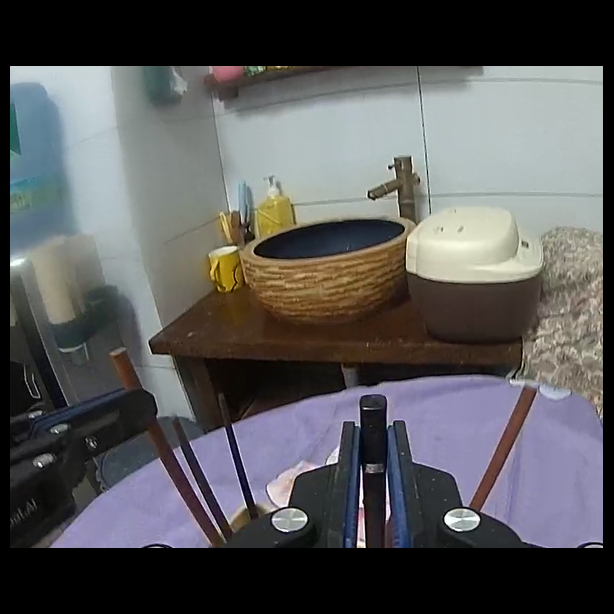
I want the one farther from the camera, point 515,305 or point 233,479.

point 515,305

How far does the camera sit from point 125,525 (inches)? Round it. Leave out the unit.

17

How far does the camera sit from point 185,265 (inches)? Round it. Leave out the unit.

44

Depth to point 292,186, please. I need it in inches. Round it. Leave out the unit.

47

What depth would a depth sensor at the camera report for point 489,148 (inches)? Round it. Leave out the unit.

38

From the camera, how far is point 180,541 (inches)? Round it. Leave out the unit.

16

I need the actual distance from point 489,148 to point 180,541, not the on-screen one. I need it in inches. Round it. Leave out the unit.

41

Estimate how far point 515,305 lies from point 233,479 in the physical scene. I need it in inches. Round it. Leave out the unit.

20

